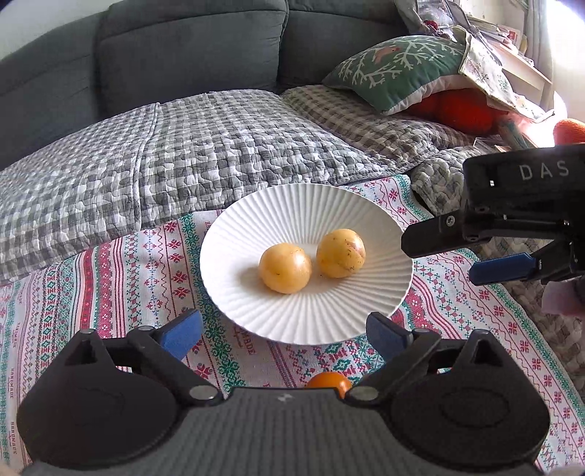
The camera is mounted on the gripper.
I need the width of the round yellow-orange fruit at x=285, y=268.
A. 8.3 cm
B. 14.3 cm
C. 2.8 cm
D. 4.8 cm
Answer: D
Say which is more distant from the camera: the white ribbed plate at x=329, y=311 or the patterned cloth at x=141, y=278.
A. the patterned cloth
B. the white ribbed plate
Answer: A
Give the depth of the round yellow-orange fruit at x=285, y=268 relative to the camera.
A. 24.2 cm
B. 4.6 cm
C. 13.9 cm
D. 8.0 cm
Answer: A
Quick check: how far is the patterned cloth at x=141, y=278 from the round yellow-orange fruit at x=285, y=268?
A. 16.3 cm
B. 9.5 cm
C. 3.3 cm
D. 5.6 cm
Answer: A
